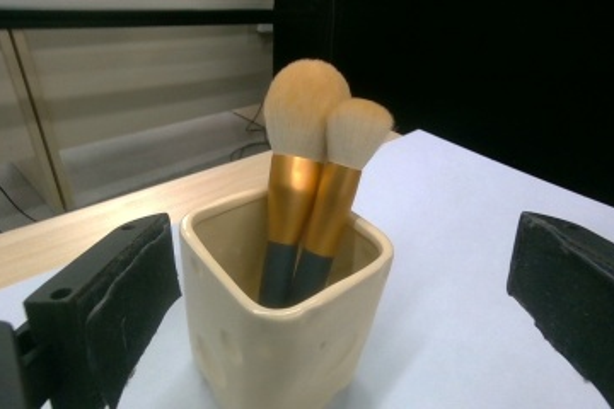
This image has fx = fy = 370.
Reading the photo as a north-up map, which of the gold ferrule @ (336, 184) or the cream square cup would you reach first when walking in from its northern edge?
The gold ferrule.
Suppose the gripper picks items starting from the bottom of the frame and working up. Which of the gold ferrule or the cream square cup does it pick first?
The cream square cup.
